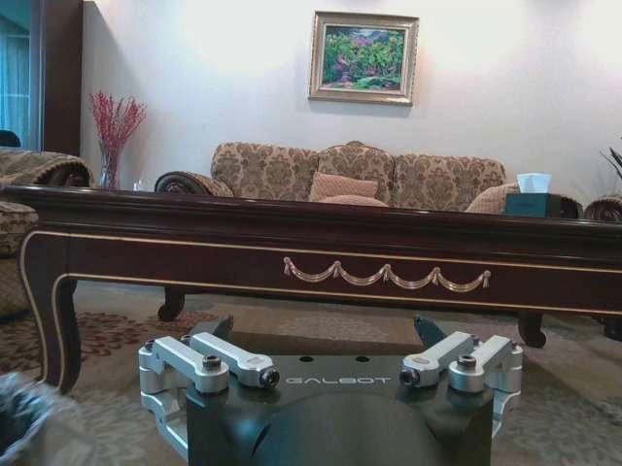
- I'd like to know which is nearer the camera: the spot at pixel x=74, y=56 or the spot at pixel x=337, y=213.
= spot at pixel x=337, y=213
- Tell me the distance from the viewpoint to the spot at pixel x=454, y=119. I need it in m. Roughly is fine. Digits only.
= 2.9
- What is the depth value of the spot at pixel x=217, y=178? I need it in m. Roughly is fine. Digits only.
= 2.7
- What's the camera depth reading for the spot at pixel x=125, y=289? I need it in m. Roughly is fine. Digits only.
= 2.1
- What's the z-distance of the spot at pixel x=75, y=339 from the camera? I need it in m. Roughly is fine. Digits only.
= 0.9
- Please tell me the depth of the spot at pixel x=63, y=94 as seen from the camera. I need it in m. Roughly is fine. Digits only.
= 2.8
